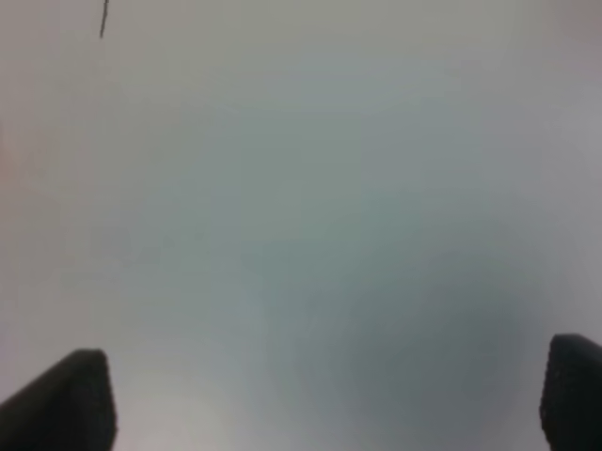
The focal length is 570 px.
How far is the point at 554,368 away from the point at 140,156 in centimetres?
36.7

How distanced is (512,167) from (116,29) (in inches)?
12.91

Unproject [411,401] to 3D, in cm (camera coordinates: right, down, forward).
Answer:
(7.4, 11.9, 39.1)

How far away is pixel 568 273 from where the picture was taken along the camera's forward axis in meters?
0.422

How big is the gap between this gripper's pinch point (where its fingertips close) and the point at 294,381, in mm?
282

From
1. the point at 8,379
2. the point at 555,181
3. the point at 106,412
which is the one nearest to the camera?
the point at 106,412

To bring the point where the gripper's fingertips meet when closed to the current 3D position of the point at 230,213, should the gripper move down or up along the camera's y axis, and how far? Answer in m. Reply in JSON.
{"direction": "up", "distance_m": 0.039}

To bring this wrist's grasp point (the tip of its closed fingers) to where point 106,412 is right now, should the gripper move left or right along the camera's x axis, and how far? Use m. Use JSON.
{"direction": "left", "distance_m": 0.043}

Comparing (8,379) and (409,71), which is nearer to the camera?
(8,379)

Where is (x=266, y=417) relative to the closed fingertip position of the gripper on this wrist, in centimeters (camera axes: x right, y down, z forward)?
(-2.7, 9.8, 26.4)

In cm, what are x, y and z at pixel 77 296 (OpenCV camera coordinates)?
(-15.6, 4.9, 40.0)

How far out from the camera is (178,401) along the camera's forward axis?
0.384 meters

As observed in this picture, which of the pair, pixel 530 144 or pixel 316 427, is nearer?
pixel 316 427

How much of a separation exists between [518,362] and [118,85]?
0.359 metres

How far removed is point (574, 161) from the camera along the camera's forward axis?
44.7 cm

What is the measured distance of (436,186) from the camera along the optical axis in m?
0.436

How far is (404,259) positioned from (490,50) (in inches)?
7.54

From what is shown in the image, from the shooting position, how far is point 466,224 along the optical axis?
1.408ft

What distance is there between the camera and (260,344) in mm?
397

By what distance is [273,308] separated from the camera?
404 millimetres

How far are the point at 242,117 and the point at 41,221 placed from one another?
0.164 metres

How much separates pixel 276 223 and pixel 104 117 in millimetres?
154

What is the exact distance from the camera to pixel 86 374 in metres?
0.107

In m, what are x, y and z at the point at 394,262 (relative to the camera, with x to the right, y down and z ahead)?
(0.067, 0.027, 0.418)

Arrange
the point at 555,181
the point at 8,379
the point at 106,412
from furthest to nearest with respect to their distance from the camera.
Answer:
the point at 555,181 → the point at 8,379 → the point at 106,412

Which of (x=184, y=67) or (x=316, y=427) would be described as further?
(x=184, y=67)

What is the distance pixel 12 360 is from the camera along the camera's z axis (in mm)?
386
